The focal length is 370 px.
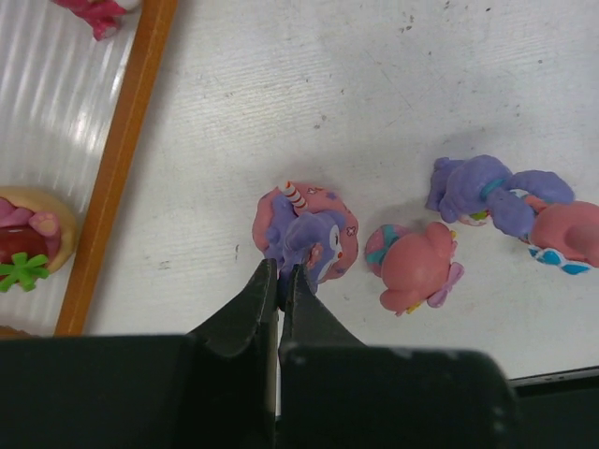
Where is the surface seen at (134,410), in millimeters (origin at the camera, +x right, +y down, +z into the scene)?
(-13, 15, 30)

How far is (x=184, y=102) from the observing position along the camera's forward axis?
0.233m

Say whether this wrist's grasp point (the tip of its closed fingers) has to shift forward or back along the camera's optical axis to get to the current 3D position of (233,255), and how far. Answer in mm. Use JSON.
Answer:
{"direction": "forward", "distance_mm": 108}

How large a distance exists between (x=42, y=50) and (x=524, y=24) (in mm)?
297

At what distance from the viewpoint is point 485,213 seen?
219 mm

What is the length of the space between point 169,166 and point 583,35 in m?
0.276

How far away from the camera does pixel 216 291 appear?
0.263 m

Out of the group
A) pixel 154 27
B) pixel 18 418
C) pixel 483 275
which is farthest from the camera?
pixel 483 275

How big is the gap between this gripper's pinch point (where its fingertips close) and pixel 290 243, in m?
0.015

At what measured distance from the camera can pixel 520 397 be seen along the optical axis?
289mm

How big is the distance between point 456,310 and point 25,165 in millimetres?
313

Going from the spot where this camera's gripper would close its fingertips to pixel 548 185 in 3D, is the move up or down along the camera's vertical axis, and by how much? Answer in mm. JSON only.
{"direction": "up", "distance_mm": 37}

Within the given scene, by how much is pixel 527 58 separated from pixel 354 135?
0.119 meters

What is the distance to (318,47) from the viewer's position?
0.746 ft

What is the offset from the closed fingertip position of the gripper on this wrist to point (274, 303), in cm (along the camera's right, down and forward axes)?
(-0.1, 0.4, -4.8)

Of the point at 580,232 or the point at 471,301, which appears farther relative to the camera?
the point at 471,301

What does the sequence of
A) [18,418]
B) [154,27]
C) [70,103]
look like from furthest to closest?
[70,103]
[154,27]
[18,418]

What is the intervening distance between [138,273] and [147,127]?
3.96 inches

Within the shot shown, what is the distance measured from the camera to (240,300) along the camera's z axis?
0.100 meters

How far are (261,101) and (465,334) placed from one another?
0.224 m

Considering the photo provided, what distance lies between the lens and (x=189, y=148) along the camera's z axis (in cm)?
24.0

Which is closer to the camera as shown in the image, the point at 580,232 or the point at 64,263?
the point at 580,232

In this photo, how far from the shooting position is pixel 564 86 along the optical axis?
23.5 cm

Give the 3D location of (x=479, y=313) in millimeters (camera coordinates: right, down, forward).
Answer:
(135, 63, 272)

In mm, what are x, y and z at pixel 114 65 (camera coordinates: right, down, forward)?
(-112, -100, 223)

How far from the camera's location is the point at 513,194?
177mm

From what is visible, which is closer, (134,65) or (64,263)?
(134,65)
